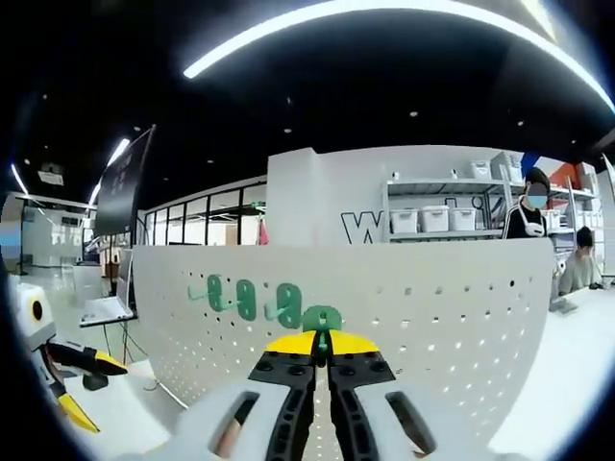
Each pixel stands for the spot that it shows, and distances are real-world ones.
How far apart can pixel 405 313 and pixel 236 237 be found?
4.081 m

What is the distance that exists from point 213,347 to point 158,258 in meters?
0.185

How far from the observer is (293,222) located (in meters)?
2.739

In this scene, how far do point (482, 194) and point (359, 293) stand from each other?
2923 millimetres

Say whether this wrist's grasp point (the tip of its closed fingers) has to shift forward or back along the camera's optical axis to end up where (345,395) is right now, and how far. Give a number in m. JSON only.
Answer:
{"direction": "back", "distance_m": 0.073}

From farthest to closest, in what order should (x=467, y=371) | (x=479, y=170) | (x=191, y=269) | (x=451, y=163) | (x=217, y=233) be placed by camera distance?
(x=217, y=233)
(x=451, y=163)
(x=479, y=170)
(x=191, y=269)
(x=467, y=371)

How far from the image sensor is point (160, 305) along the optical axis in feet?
0.876

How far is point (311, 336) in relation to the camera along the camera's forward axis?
103mm

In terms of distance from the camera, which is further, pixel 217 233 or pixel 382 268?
pixel 217 233

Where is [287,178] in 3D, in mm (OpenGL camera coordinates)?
(-442, 836, -2835)

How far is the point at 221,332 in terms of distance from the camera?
209 mm

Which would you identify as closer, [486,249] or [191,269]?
[486,249]

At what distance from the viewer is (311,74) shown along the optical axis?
1614mm

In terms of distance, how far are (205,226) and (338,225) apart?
328.3 centimetres

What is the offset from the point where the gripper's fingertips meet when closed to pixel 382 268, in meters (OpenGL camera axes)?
(0.040, 0.029, -0.027)

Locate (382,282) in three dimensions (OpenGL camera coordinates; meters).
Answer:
(0.052, -0.038, -0.154)

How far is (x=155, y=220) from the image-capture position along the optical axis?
4.909 m

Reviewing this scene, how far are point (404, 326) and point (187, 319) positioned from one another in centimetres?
28.1

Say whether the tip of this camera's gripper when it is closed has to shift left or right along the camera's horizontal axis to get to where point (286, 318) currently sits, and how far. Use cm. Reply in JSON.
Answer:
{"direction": "left", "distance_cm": 4.1}

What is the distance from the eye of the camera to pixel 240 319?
0.652 ft

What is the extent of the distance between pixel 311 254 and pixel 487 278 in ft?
0.515

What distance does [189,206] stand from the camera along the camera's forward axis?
4.431 meters

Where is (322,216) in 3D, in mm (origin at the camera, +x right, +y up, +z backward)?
(54, 265, -2768)

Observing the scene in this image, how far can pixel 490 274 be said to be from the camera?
0.123 m

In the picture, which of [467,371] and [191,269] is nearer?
[467,371]

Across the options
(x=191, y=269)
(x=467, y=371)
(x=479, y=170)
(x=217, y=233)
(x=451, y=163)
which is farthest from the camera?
(x=217, y=233)

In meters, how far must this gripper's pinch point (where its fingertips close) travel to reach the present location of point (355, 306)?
0.038
